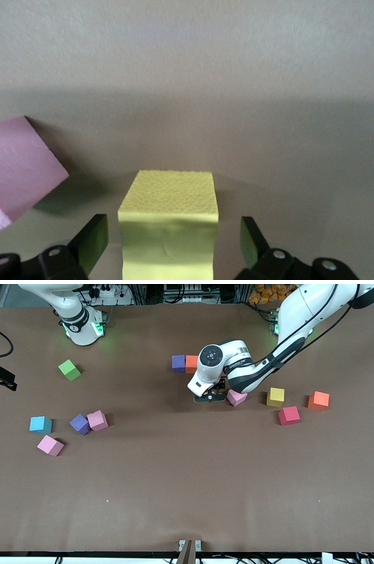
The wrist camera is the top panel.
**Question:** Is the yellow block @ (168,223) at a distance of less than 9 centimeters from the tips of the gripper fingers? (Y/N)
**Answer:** Y.

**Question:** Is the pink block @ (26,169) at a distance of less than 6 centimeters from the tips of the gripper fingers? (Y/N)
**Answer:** N.

